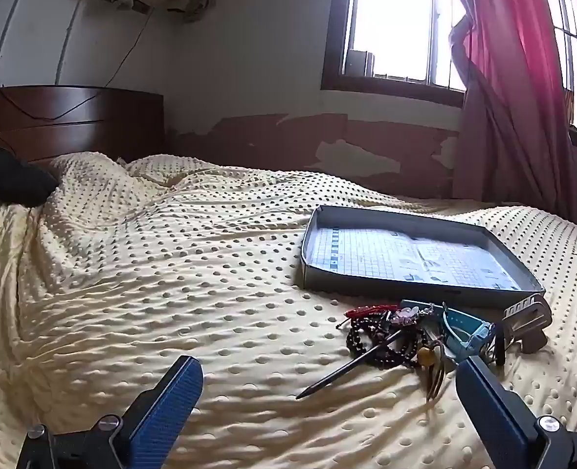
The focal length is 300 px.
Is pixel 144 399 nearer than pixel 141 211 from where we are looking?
Yes

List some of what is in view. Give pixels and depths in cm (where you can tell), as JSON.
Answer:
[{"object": "shallow grey tray", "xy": [320, 232], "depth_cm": 51.5}, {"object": "teal strap", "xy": [459, 323], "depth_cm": 27.5}, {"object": "thin dark hair stick", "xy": [334, 376], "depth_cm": 20.7}, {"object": "yellow dotted bedspread", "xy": [178, 286], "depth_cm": 30.5}, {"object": "red cord", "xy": [371, 310]}]

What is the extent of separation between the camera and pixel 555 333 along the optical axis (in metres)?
0.238

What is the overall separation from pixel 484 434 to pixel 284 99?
1433mm

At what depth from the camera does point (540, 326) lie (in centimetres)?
22.7

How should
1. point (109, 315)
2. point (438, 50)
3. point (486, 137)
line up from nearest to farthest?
point (109, 315) < point (486, 137) < point (438, 50)

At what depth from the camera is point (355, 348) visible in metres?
0.241

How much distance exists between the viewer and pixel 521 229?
0.524 meters

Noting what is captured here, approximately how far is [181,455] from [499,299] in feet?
1.254

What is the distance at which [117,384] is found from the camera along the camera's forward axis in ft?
0.598

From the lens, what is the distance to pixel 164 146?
58.42 inches

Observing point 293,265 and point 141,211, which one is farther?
point 141,211

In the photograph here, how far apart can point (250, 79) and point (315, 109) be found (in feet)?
1.211

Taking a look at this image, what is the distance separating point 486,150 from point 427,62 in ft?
1.732

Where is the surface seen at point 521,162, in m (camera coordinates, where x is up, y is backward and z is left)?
(0.350, -0.975, -0.965)

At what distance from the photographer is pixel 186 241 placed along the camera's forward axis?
405 millimetres

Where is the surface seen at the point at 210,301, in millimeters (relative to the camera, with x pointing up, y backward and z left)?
(-64, -286, 78)

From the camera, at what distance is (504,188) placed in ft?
3.416
